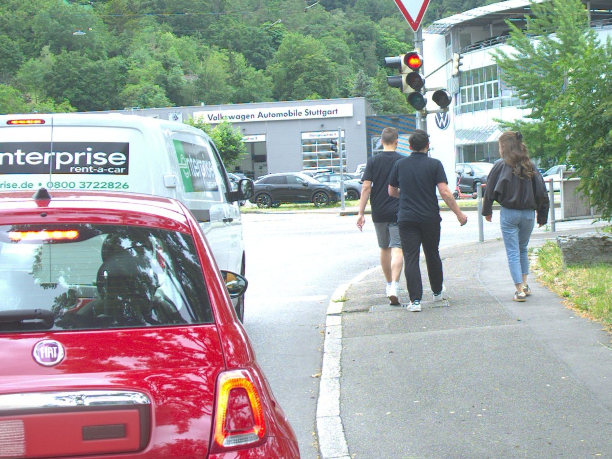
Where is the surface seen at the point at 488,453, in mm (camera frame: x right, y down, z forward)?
(946, 1155, 7163)

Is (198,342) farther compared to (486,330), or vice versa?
(486,330)

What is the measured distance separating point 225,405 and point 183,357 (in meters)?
0.20

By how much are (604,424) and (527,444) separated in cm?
72

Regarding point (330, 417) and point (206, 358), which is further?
point (330, 417)

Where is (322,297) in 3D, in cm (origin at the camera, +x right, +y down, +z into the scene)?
(20, 80, 1653)

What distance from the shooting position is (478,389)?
910 cm

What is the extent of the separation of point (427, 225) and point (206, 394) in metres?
8.88

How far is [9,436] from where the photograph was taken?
13.3 feet

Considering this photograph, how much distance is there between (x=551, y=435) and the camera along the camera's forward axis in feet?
24.7

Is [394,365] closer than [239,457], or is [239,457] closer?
[239,457]

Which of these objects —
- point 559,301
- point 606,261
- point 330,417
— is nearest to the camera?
point 330,417

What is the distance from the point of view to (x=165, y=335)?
4134 millimetres

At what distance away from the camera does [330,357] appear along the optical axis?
11.5 m

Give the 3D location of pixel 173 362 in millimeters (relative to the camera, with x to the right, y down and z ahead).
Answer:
(-411, 410, 4277)

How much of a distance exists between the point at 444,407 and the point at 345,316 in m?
5.17

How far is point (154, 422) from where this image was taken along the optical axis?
13.7 feet

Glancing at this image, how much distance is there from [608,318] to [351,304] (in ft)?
11.9

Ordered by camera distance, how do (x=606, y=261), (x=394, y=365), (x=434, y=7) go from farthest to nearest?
(x=434, y=7) > (x=606, y=261) > (x=394, y=365)

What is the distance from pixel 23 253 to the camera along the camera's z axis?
4494mm

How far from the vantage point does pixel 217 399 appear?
14.0ft

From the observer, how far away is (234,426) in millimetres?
4243

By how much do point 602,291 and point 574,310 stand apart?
0.81 meters
